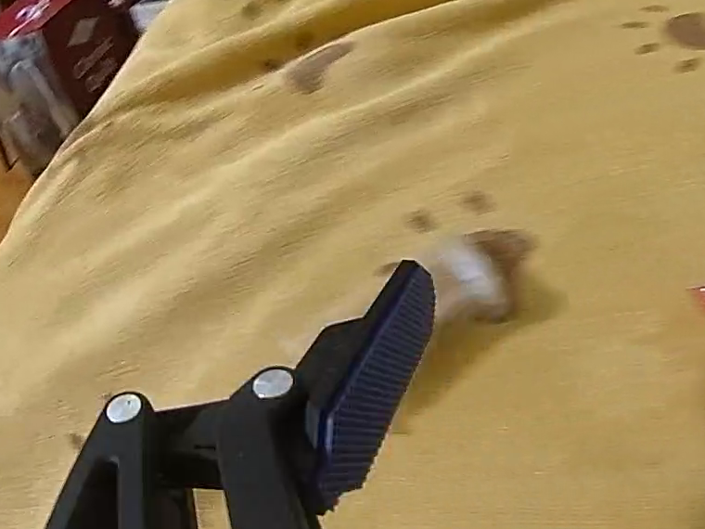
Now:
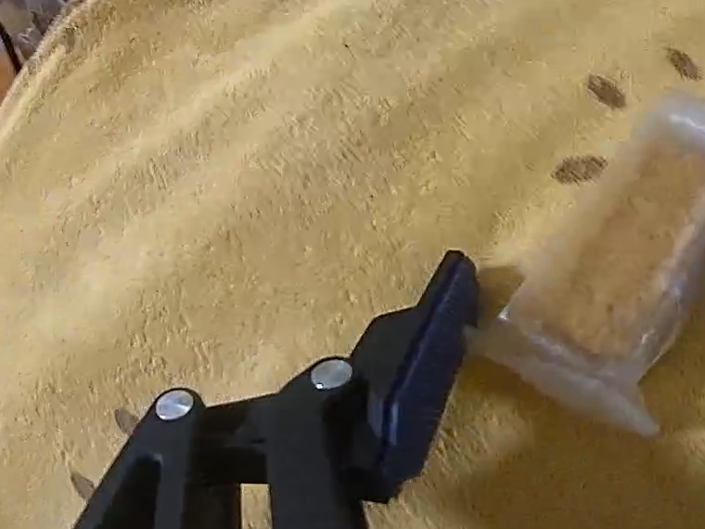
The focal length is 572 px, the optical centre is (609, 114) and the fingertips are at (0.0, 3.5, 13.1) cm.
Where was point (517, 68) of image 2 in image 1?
[370, 203]
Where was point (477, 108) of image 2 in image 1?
[340, 228]
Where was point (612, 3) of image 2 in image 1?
[439, 157]
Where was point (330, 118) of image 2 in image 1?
[253, 229]
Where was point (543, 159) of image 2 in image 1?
[374, 261]
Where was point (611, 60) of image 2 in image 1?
[432, 198]
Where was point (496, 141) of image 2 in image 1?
[348, 249]
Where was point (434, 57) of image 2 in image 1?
[320, 193]
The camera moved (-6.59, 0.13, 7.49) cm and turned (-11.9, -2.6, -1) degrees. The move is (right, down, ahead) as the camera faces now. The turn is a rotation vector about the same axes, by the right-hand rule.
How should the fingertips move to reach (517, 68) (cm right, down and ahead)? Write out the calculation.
In image 1: (370, 203)
Lens distortion: too large to triangulate
Depth by eye ≈ 15.8 cm
Right of the camera = (x - centre x) · depth / focal length = (517 - 609) · 15.8 / 572 = -2.5 cm
Down from the camera = (y - centre y) · depth / focal length = (68 - 114) · 15.8 / 572 = -1.3 cm
From the fingertips = (right, down, depth) - fingertips = (-2.5, -1.3, 15.8) - (0.0, 3.5, 13.1) = (-2.5, -4.8, 2.7) cm
Is that point where the fingertips would close? no
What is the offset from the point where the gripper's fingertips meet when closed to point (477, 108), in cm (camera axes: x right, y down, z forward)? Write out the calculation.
In image 1: (340, 228)
Lens distortion: too large to triangulate
Depth by eye ≈ 14.8 cm
Right of the camera = (x - centre x) · depth / focal length = (477 - 609) · 14.8 / 572 = -3.4 cm
Down from the camera = (y - centre y) · depth / focal length = (108 - 114) · 14.8 / 572 = -0.2 cm
From the fingertips = (right, down, depth) - fingertips = (-3.4, -0.2, 14.8) - (0.0, 3.5, 13.1) = (-3.4, -3.7, 1.7) cm
Is that point where the fingertips would close? no
